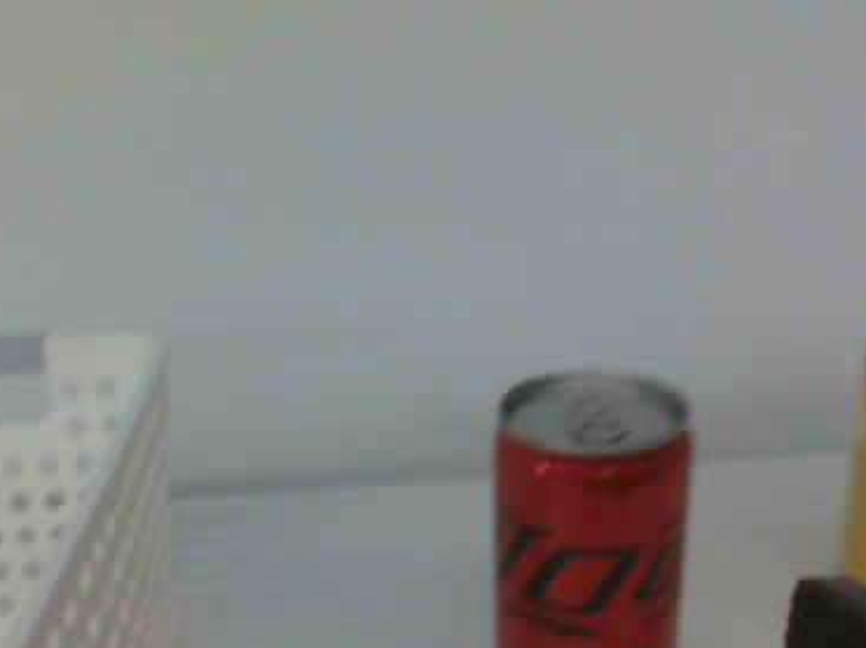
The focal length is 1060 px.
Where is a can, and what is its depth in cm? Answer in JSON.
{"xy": [586, 602], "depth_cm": 30.2}
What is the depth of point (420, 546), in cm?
53.4
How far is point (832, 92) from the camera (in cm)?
53.3
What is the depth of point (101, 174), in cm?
54.7
